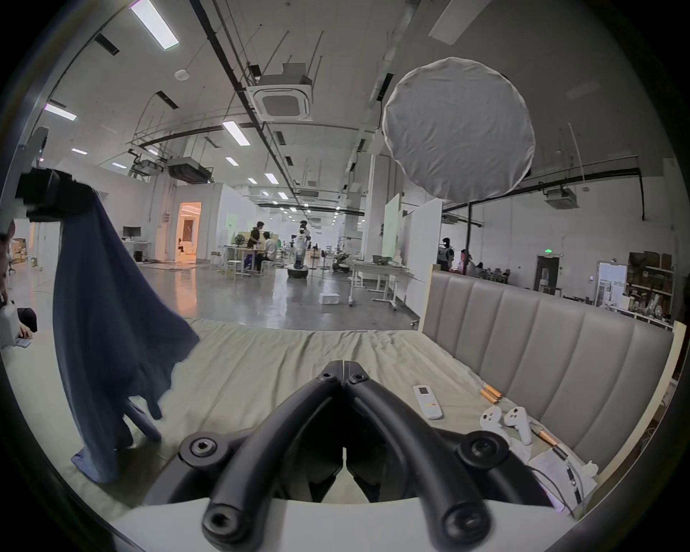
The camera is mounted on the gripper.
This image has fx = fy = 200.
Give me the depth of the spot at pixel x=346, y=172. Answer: ~716.1 centimetres
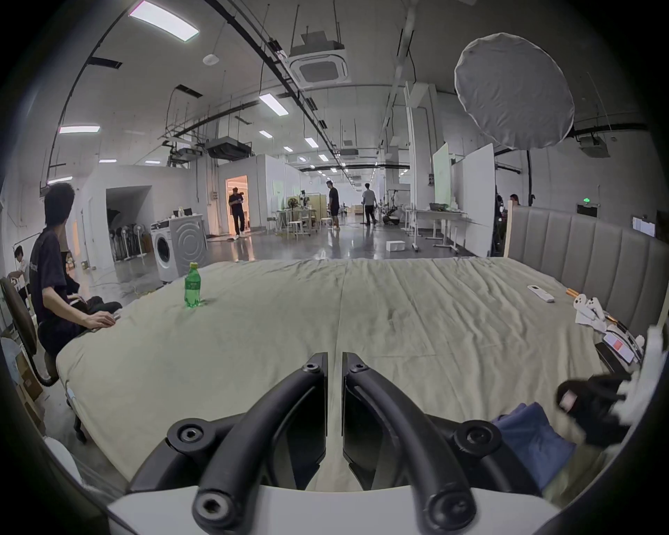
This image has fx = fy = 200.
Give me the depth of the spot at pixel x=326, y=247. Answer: ~415.0 centimetres
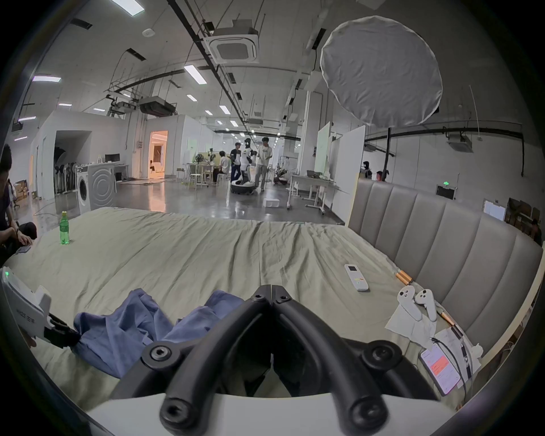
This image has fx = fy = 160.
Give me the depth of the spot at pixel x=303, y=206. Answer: ~387.5 centimetres
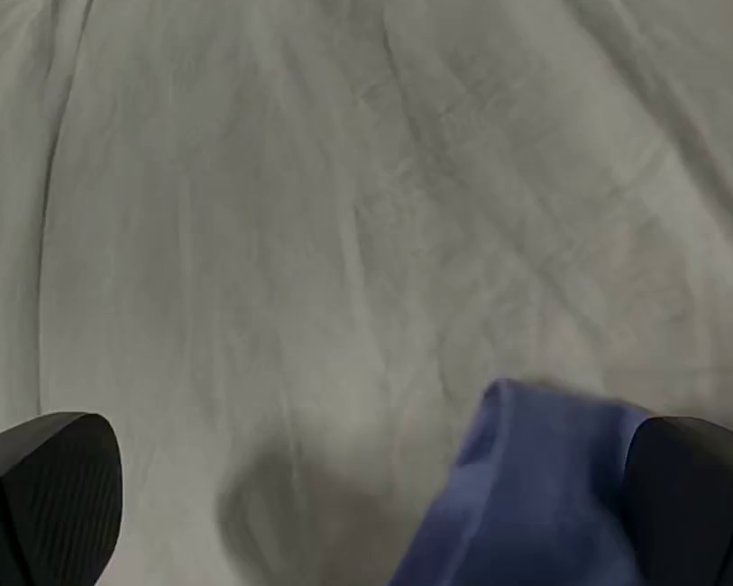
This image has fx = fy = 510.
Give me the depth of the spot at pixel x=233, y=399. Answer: ~13.8 centimetres
